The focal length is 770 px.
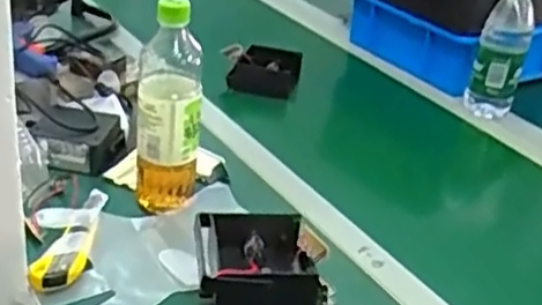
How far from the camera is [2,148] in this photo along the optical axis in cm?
61.0

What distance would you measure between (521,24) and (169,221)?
0.559 metres

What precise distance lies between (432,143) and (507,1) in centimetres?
23.1

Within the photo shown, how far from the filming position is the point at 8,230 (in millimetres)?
652

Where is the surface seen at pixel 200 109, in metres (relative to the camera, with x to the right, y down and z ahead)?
(-0.069, -0.042, 0.752)

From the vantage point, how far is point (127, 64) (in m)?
1.073

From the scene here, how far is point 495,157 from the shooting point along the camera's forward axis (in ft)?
3.675

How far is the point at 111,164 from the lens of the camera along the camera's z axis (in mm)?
857

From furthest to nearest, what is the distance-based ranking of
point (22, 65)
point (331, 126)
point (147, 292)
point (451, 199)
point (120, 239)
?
point (331, 126)
point (451, 199)
point (22, 65)
point (120, 239)
point (147, 292)

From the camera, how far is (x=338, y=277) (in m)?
0.667

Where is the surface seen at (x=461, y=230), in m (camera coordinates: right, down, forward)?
(0.292, 0.122, 1.219)

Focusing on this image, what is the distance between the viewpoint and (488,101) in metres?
1.079

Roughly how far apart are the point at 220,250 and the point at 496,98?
552 millimetres

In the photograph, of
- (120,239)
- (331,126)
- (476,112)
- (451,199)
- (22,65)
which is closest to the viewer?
(120,239)

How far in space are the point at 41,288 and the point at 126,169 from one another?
0.227m

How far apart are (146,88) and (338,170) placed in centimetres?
50.1

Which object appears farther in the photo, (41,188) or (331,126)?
(331,126)

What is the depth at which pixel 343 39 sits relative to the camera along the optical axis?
133.1 cm

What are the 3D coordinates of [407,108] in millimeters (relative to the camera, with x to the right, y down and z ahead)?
(207, -67, 1218)

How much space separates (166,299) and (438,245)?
2.217 feet

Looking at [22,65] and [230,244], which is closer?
[230,244]

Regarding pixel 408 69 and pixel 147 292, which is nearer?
pixel 147 292

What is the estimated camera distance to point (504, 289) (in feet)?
3.998
